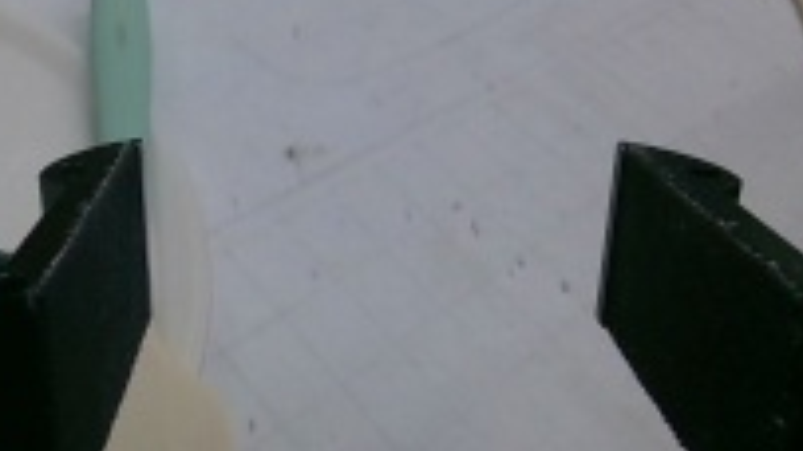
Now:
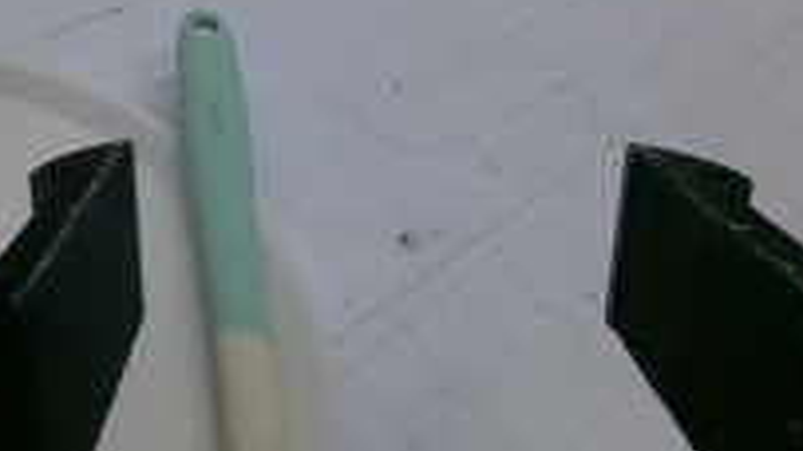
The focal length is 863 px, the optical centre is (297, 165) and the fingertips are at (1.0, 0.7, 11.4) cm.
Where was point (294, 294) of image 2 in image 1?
[184, 193]
